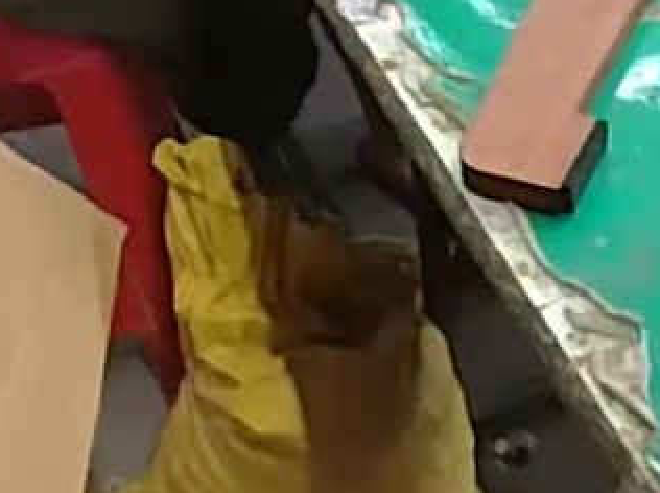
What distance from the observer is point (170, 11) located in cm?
123.7

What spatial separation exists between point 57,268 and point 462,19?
291 millimetres

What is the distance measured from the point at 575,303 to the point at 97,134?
79.8 cm

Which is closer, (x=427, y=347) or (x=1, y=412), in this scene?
(x=1, y=412)

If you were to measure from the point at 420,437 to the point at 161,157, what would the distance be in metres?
0.328

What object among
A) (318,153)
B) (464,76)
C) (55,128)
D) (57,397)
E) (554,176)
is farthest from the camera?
(318,153)

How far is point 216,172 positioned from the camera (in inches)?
45.22

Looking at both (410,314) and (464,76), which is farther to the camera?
(410,314)

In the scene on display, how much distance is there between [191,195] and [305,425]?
0.223m

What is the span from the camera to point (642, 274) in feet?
1.800

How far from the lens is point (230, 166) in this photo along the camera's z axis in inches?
45.44

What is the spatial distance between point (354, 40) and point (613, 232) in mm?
191

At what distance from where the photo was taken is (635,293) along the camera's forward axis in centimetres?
54.2

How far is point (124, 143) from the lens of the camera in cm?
127.7

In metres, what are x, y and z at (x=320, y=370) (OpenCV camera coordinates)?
(-0.007, 0.102, 1.104)

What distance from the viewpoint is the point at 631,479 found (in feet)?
1.551

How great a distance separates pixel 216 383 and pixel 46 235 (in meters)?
0.364

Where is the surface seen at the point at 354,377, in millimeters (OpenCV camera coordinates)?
(20, 107, 1105)

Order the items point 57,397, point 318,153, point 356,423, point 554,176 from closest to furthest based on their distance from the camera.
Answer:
point 554,176, point 57,397, point 356,423, point 318,153

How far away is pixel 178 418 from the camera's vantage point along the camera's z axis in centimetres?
124.7

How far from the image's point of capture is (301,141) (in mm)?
1690

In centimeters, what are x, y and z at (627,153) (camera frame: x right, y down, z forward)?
(13.5, -4.2, 59.8)

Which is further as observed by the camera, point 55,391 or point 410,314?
point 410,314
